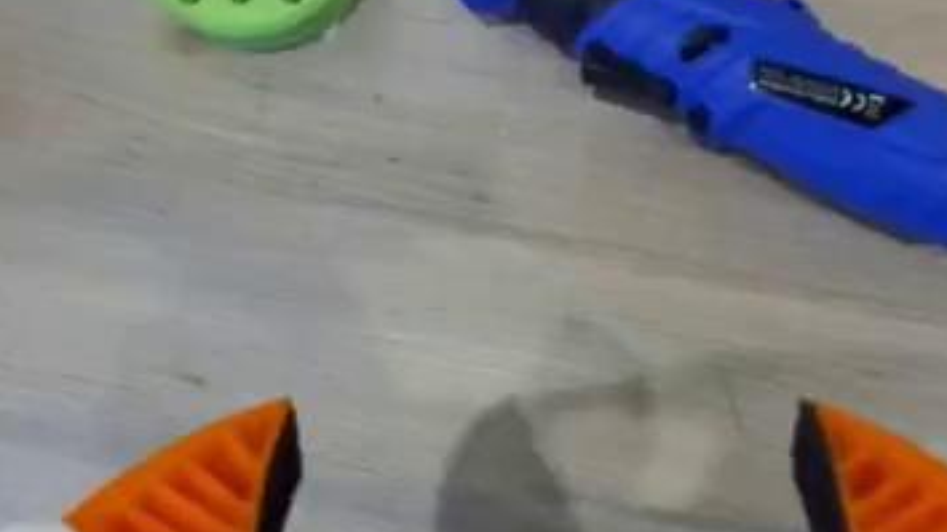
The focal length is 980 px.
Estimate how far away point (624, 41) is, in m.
0.325
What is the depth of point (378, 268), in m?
0.367
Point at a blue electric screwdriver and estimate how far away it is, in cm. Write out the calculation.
Position in the image: (707, 52)
Opposite edges: (741, 153), (808, 13)
Size in pixels = √((808 - 741)² + (153 - 13)²) = 155 px
Physical size ≈ 5.0 cm
Distance from the camera = focal length × physical size / size in pixels = 980 × 5.0 / 155 = 31.6 cm
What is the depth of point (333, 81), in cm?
36.9
